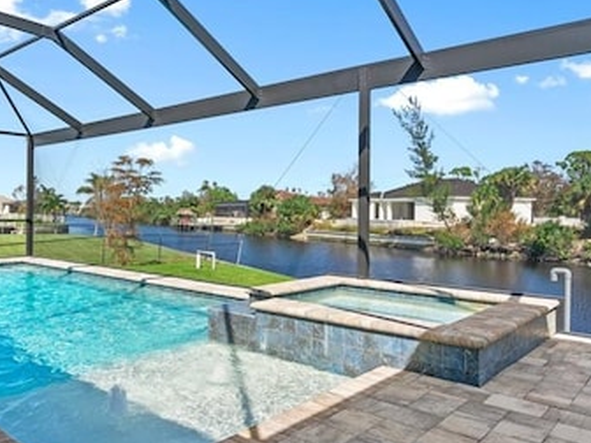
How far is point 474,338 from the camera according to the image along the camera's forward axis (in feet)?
13.2

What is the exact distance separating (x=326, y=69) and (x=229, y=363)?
4093mm

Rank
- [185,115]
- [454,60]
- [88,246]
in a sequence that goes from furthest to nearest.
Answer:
[88,246]
[185,115]
[454,60]

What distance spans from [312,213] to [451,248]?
7208mm

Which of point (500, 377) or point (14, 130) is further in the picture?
point (14, 130)

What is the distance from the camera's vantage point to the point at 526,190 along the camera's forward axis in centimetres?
1148

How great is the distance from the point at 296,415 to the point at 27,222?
11.6 m

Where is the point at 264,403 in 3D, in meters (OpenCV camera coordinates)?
(-0.28, 1.54, 4.42)

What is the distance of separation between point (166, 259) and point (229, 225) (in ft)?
28.0

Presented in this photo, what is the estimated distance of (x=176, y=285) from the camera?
29.5 ft

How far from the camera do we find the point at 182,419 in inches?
158

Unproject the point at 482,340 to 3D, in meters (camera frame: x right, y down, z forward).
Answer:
(1.34, 0.87, 4.00)

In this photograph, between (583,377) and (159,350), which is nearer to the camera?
(583,377)

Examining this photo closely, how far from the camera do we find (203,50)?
7109 millimetres

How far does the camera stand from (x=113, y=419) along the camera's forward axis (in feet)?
13.2

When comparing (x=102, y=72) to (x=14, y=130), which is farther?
(x=14, y=130)

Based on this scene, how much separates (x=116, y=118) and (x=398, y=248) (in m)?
6.15

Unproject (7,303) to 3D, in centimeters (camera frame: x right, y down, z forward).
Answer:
(-495, 140, 837)

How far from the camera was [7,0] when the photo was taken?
638 centimetres

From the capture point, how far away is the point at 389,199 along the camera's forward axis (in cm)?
995

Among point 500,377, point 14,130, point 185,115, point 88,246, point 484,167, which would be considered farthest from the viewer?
point 88,246

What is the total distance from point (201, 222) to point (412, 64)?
15.9 m

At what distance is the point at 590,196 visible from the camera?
1196cm
